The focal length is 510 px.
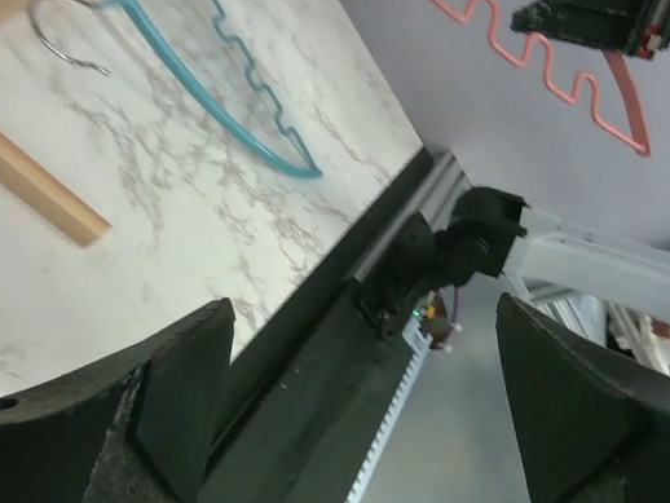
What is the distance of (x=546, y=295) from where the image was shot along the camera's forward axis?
0.869 m

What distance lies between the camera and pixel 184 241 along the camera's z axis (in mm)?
387

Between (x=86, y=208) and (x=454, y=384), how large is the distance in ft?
1.455

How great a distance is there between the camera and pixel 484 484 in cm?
57.3

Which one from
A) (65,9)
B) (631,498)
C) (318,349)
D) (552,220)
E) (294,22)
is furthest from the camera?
(294,22)

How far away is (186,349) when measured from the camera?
0.117 meters

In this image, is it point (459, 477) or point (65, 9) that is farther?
point (459, 477)

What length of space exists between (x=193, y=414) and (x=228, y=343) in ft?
0.104

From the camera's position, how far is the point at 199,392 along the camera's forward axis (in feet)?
0.409

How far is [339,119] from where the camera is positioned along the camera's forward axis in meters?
0.599

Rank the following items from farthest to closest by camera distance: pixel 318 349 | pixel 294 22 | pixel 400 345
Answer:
pixel 294 22 → pixel 400 345 → pixel 318 349

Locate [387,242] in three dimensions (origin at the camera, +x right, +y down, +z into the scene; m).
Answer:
(0.061, -0.010, 0.581)

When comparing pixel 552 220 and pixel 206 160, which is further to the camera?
pixel 552 220

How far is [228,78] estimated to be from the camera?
1.571 feet

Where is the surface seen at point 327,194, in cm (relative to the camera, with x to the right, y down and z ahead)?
(-0.7, -6.0, 53.5)

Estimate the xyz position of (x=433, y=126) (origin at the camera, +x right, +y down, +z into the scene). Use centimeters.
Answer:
(15.9, -20.1, 80.1)

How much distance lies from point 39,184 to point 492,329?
1.937ft

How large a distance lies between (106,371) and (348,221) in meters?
0.459

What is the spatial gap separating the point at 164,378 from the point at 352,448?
0.367m

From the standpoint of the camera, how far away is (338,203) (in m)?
0.544

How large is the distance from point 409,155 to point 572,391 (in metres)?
0.633

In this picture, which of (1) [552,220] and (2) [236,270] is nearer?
(2) [236,270]

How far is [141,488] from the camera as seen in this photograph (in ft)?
0.311
